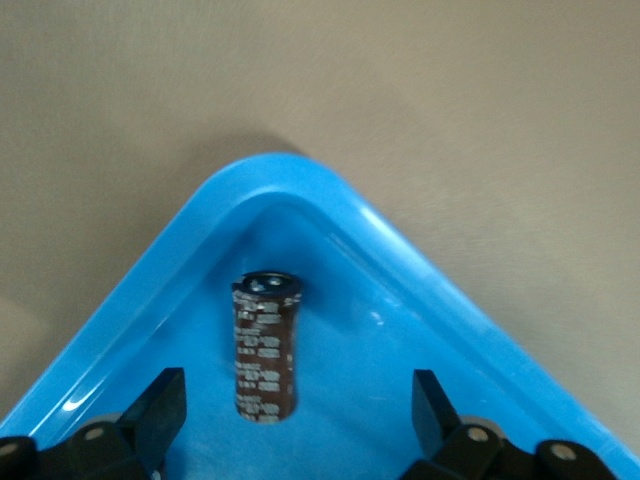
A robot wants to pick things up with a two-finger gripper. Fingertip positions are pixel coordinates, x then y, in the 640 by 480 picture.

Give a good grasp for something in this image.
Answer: [[217, 335], [319, 335]]

